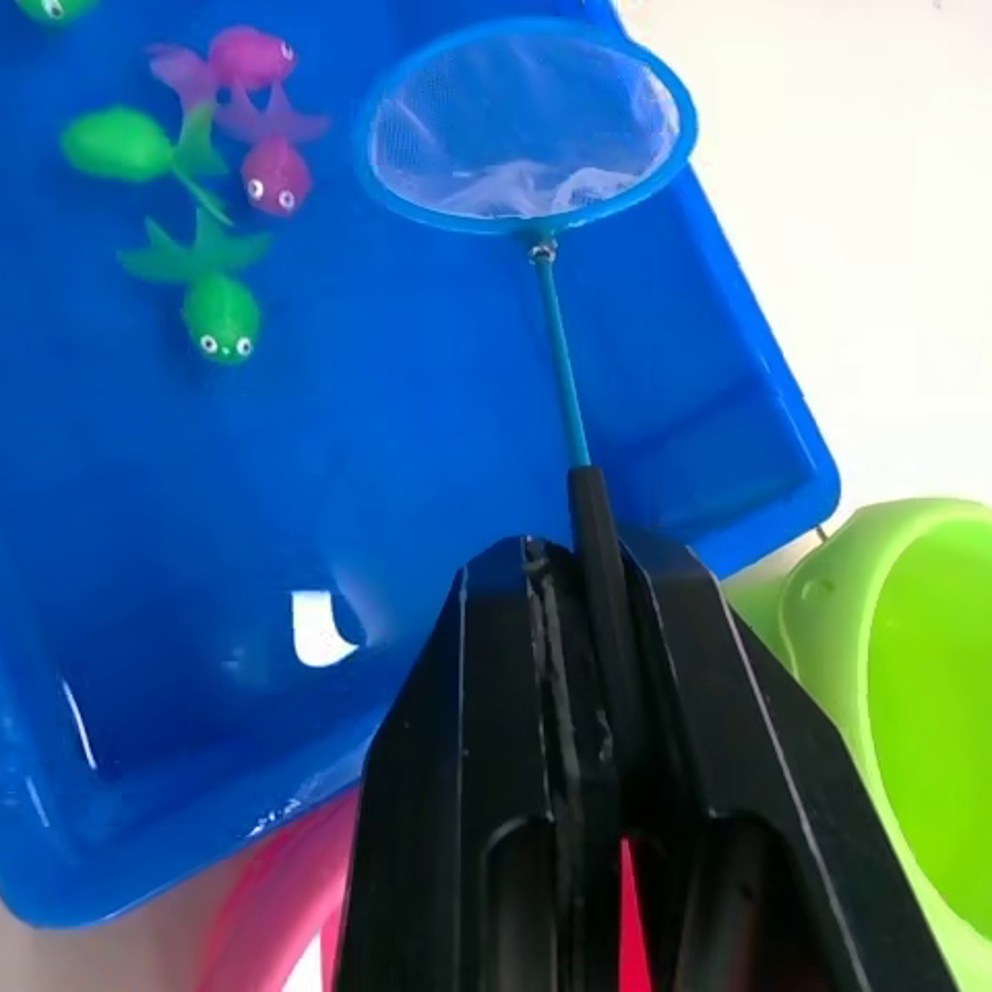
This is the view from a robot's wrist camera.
When the wrist drifts left in the image from above the green fish at (116,143), is it going away from or toward the pink fish at (277,180)?
=> away from
If you rotated the image a half turn, which side of the pink fish at (277,180) would the green fish at (116,143) be on, right or left?
=> right
